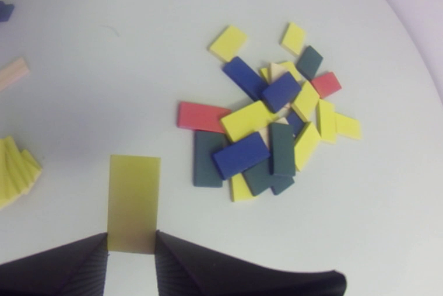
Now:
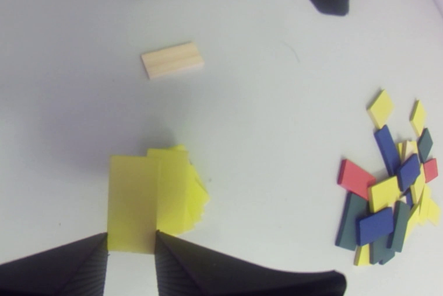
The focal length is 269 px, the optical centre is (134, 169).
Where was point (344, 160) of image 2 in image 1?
[180, 103]
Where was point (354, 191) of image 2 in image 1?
[201, 128]
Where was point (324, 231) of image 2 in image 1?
[177, 175]
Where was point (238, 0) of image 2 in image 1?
[62, 6]
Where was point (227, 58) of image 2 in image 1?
[49, 58]
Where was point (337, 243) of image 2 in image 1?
[195, 183]
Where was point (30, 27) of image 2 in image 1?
out of view
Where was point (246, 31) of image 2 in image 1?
[67, 30]
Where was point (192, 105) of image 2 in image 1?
[24, 104]
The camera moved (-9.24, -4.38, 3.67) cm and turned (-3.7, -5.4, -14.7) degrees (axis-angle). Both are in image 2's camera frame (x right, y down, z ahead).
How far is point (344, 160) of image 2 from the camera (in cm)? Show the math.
Same point in image 1: (180, 103)
Lens distortion: too large to triangulate
Estimated depth ≈ 15.8 cm
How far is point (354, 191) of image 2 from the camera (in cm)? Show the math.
Same point in image 1: (201, 128)
Lens distortion: too large to triangulate
Estimated depth ≈ 15.3 cm
